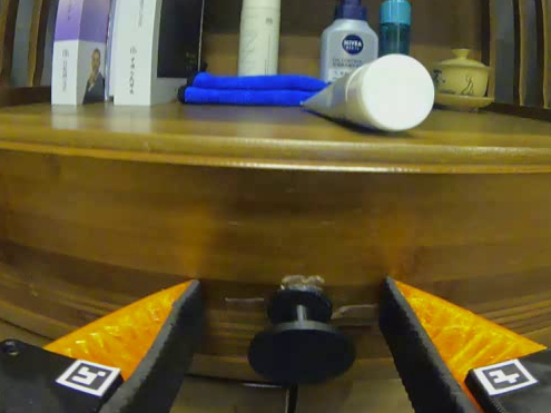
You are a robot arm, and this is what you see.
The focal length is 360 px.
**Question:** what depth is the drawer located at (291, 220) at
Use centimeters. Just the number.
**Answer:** 14.1

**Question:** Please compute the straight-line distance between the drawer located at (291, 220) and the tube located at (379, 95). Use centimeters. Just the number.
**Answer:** 7.2

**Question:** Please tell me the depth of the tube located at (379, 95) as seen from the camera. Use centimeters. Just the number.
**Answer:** 14.5

